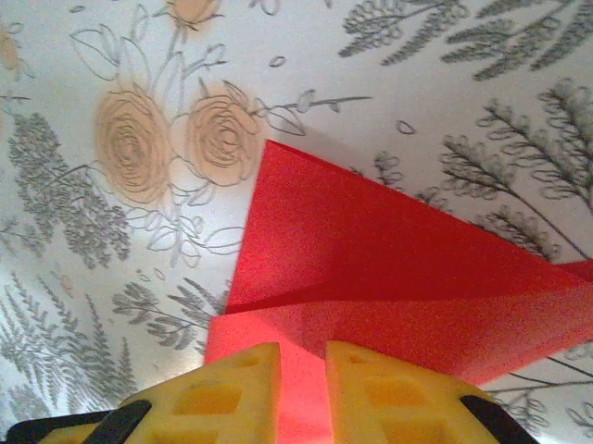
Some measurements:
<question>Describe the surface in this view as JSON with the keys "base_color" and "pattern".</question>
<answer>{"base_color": "off-white", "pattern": "line-drawn leaves and sprigs with peach flowers"}</answer>
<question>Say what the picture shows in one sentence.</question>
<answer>A yellow two-fingered gripper is positioned over a folded red sheet lying on a botanical-print surface.</answer>
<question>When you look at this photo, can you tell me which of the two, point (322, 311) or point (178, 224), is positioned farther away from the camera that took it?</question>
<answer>Point (178, 224)</answer>
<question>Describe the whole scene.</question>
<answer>A folded red item, which looks like paper or cloth, lies on a pale surface printed with grey leaves and sprigs and a few peach-coloured flowers. Two yellow gripper fingers with black parts reach in from the bottom edge, close to the red item.</answer>
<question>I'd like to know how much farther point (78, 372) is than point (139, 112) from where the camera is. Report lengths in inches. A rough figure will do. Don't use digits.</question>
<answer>Three inches</answer>
